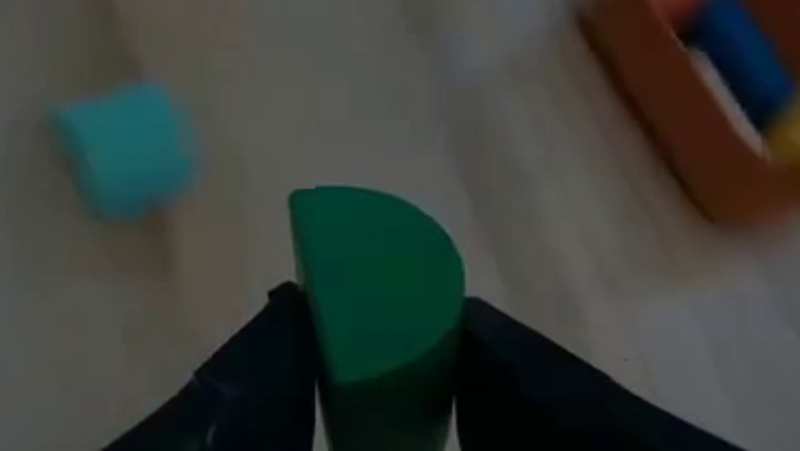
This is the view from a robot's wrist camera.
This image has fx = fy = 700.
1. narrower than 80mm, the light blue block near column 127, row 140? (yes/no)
Yes.
